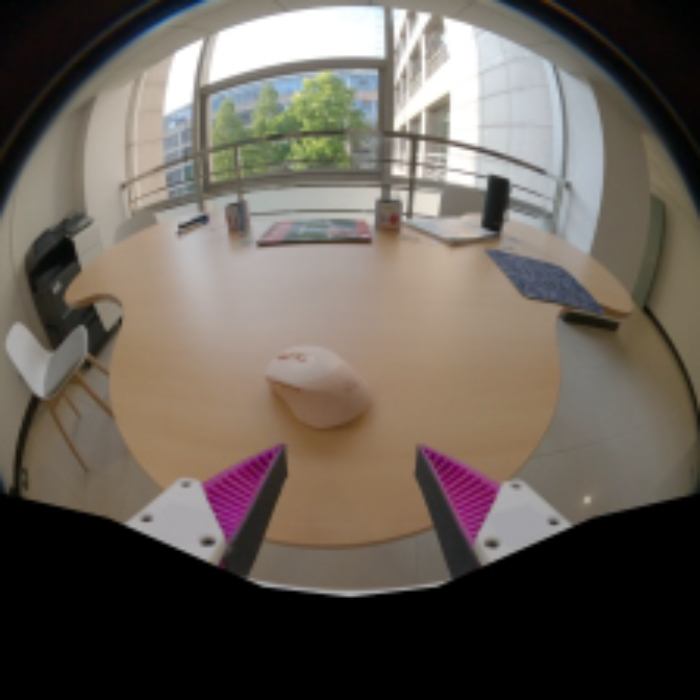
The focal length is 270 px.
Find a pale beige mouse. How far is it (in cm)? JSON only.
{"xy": [317, 385], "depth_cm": 23.1}
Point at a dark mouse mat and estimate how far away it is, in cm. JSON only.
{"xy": [545, 279], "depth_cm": 51.7}
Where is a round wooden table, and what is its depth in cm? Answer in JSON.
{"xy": [189, 329], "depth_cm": 35.2}
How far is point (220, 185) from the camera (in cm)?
179.5
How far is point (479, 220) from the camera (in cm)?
89.3
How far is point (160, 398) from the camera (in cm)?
25.4
